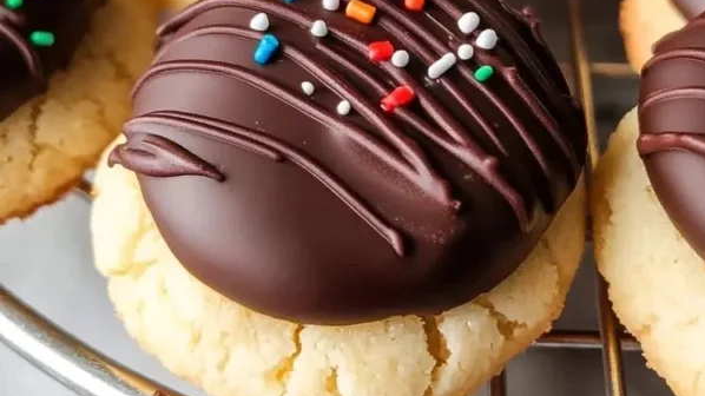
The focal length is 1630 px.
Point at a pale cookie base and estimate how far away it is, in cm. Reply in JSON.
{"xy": [321, 352], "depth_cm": 16.0}
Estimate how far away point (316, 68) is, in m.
0.163
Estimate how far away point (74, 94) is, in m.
0.191
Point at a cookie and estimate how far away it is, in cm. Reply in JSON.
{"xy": [343, 193], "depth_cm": 15.6}
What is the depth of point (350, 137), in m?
0.159
